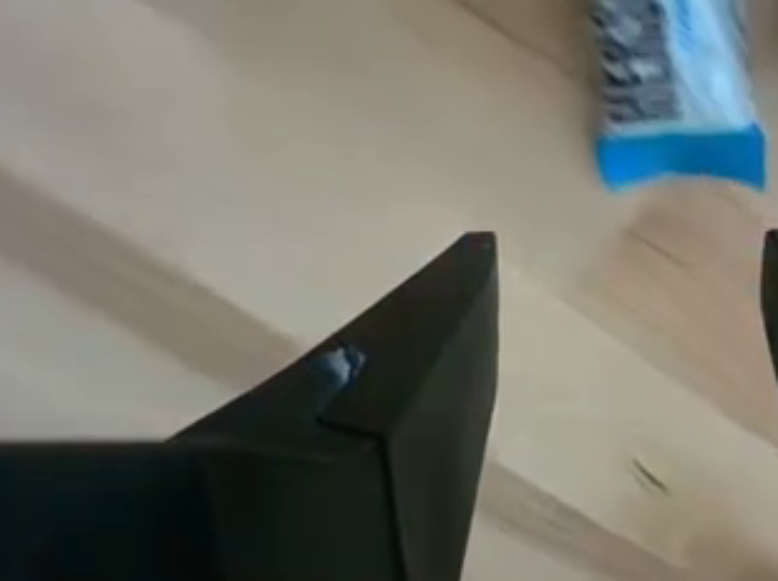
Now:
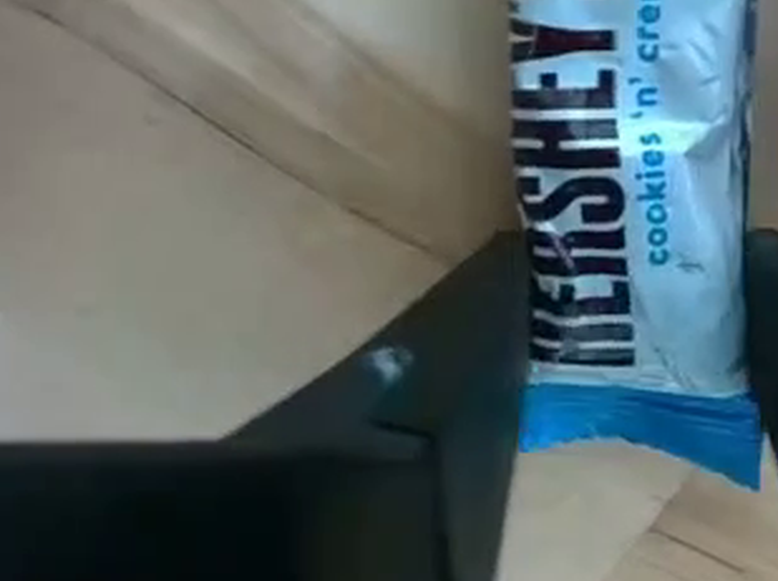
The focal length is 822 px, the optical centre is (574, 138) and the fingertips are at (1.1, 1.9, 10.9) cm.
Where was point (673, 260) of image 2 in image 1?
[697, 46]
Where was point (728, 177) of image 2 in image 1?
out of view
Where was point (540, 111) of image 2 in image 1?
out of view
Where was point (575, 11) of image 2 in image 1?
out of view
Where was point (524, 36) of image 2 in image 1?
out of view
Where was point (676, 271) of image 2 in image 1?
[700, 53]
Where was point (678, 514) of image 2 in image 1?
[646, 222]
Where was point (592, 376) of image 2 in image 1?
[652, 127]
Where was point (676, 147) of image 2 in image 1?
out of view
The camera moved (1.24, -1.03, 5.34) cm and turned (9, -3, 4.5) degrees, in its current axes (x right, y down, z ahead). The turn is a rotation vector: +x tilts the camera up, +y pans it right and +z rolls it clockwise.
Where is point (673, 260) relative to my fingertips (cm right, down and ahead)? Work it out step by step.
Match in image 1: (697, 46)
Lens distortion: small
Corrected for the turn = (697, 46) rotated by (-9, 3, -4.5) degrees = (738, 164)
Parallax in y = 164 − 260 = -96 px
Pixels from centre = 164 − 138 = 26 px
Depth = (focal length × move down − pixels from centre × move ahead) ÷ parallax = (822 × (-1.03) − 26 × 5.34) ÷ (-96) = (-846.66 − 138.84) ÷ (-96) = -985.5 ÷ (-96) = 10.3 cm
Right of the camera = (x − centre x) × depth ÷ focal length = (673 − 574) × 10.3 ÷ 822 = 1.2 cm
Down from the camera = (y − centre y) × depth ÷ focal length = (260 − 138) × 10.3 ÷ 822 = 1.5 cm
Offset = (right, down, depth) − fingertips = (1.2, 1.5, 10.3) − (1.1, 1.9, 10.9) = (0.1, -0.4, -0.6) cm
If I closed now, would that point be between the fingertips? yes
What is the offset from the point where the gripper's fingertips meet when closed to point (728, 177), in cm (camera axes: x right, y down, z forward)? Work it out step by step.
Match in image 1: out of view, so can't triangulate
Depth by eye ≈ 9.3 cm
Right of the camera = (x − centre x) × depth ÷ focal length = (728 − 574) × 9.3 ÷ 822 = 1.7 cm
Down from the camera = (y − centre y) × depth ÷ focal length = (177 − 138) × 9.3 ÷ 822 = 0.4 cm
Offset = (right, down, depth) − fingertips = (1.7, 0.4, 9.3) − (1.1, 1.9, 10.9) = (0.6, -1.5, -1.6) cm
If I closed now, would that point be between the fingertips? no
